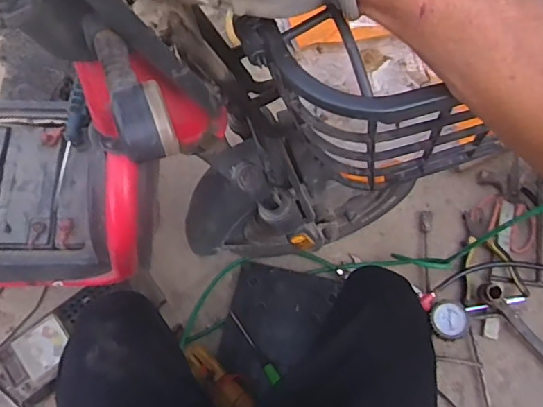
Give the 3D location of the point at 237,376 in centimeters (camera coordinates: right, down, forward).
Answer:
(-5.5, 28.6, 87.1)

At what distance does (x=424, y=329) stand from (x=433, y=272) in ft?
0.359

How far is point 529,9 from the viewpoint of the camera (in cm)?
28.4

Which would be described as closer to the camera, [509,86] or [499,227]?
[509,86]

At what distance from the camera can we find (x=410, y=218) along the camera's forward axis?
104.6cm

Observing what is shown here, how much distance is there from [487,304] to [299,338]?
36.4cm

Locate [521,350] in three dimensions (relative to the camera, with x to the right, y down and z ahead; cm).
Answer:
(47.1, 27.7, 96.5)

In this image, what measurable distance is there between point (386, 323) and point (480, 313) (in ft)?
0.599

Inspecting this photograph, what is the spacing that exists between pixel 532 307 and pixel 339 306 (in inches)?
15.53

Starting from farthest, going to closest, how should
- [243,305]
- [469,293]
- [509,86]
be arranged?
1. [469,293]
2. [243,305]
3. [509,86]

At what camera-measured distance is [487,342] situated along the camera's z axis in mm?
970

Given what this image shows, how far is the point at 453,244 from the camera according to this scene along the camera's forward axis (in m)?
1.032

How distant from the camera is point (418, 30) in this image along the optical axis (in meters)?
0.304

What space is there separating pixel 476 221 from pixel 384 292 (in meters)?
0.274

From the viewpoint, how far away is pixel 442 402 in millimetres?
953

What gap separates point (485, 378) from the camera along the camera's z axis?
0.960m

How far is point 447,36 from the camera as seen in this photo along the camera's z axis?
0.977 ft

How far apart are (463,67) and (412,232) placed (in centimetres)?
78.0

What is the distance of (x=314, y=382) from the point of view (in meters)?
0.916

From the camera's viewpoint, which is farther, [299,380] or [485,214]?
[485,214]

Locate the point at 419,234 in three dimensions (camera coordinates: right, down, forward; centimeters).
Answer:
(30.0, 6.3, 104.8)

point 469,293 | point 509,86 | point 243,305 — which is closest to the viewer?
point 509,86
